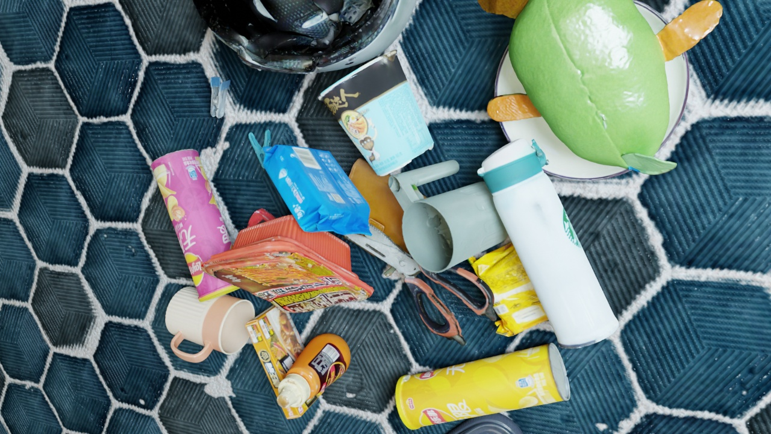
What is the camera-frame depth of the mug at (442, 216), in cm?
64.2
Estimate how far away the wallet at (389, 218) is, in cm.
72.7
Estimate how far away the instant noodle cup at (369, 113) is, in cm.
65.7
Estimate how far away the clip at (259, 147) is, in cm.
77.8
